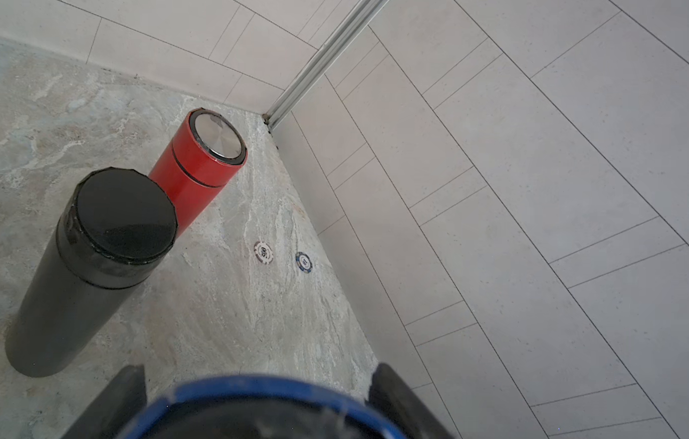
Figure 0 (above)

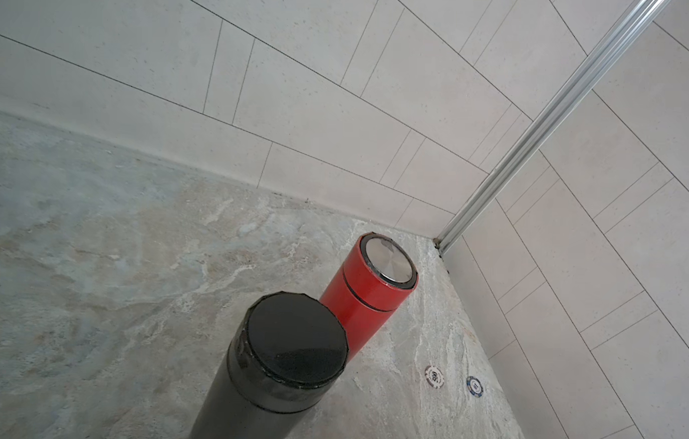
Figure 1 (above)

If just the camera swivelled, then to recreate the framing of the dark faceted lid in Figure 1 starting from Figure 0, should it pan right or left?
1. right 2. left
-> 2
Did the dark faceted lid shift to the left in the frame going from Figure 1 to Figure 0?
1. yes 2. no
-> 1
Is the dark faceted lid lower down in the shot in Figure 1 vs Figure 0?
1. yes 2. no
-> 1
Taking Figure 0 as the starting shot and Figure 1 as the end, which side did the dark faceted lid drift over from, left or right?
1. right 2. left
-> 2
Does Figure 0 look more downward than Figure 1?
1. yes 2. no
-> 1
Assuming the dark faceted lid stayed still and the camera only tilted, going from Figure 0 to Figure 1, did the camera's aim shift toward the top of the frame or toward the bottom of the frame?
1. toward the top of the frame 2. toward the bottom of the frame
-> 1
